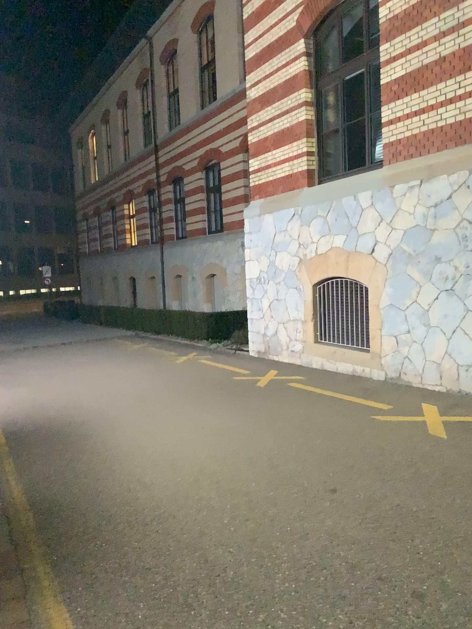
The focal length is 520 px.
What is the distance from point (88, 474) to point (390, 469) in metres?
2.49

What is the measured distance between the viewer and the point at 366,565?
2.82 meters

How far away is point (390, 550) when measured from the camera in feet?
9.68

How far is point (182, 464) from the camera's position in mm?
4566

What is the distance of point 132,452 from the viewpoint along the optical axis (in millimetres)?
4930

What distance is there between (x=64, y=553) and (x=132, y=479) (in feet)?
3.60

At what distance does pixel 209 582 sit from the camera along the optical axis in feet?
9.16

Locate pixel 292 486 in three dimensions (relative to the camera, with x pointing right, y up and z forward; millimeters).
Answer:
(434, -1350, 3941)

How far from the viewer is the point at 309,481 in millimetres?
4008

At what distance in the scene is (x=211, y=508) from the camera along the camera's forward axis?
3.67 m

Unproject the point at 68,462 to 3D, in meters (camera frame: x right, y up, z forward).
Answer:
(-1.50, -1.40, 4.72)

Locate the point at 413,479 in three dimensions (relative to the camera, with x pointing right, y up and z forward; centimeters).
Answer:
(132, -128, 388)

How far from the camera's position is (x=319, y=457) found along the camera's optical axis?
4492 mm

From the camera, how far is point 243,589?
8.86ft
